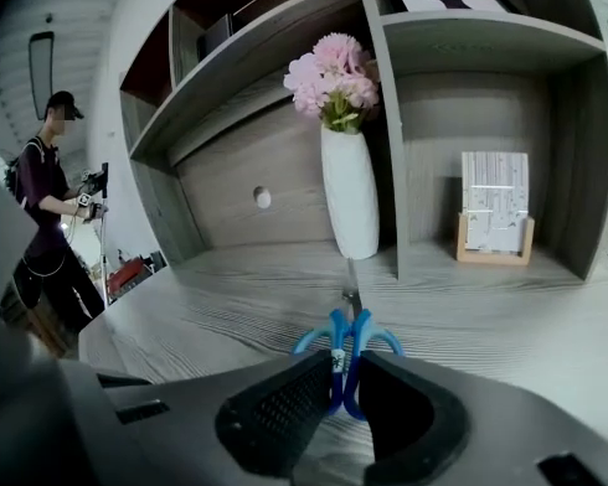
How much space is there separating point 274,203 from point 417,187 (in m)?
0.29

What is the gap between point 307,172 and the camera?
35.1 centimetres

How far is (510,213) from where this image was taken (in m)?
0.15

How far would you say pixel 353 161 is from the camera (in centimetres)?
22.7

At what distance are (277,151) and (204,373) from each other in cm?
37.2

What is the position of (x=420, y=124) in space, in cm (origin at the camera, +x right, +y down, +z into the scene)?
(16.2, -18.3, 22.2)

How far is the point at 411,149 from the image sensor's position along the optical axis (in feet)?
0.80

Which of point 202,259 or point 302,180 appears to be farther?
point 202,259

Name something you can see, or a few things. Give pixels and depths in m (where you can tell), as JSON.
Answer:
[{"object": "small card stand", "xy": [495, 220], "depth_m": 0.163}, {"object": "person", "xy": [49, 196]}]

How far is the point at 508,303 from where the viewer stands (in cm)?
11.1

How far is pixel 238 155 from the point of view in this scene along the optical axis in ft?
1.35

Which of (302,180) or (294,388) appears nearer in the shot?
(294,388)

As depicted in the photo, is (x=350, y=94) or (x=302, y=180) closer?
(x=350, y=94)

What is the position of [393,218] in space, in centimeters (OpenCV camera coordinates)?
(15.1, -4.4, 29.3)

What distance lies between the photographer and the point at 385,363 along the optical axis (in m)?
0.08

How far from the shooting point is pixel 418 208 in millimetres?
267

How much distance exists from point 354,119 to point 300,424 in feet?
0.93

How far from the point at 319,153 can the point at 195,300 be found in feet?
1.08
